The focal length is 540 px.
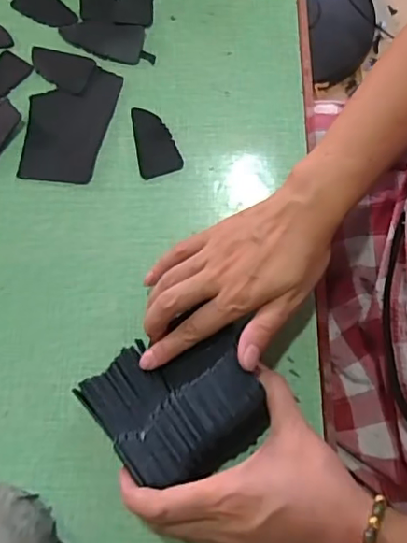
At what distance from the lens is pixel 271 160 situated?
0.450 metres

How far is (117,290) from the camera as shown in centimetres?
45.5

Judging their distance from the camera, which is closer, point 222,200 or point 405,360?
point 405,360

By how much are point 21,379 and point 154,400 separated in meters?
0.115

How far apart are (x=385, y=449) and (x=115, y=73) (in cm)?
39.6

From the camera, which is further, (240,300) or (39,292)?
(39,292)

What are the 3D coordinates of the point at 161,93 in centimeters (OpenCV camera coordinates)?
(-3.8, -16.1, 46.9)

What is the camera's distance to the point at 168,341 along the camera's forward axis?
0.402 metres

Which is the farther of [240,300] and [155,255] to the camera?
[155,255]

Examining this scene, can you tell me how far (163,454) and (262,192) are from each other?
202 mm

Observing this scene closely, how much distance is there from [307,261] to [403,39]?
17.7cm

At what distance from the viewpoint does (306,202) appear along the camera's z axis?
37.7cm

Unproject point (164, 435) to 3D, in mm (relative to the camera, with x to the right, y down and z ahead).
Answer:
(-23, 99, 389)

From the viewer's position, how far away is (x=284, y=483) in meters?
0.362

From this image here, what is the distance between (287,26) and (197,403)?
0.327 meters

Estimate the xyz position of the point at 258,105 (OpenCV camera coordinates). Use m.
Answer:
(0.048, -0.148, 0.457)

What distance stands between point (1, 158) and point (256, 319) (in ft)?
0.868

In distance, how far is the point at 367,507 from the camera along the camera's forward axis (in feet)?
1.150

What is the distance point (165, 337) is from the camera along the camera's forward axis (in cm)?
40.2

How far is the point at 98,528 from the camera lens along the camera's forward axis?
435 mm

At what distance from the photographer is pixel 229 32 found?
1.535 ft
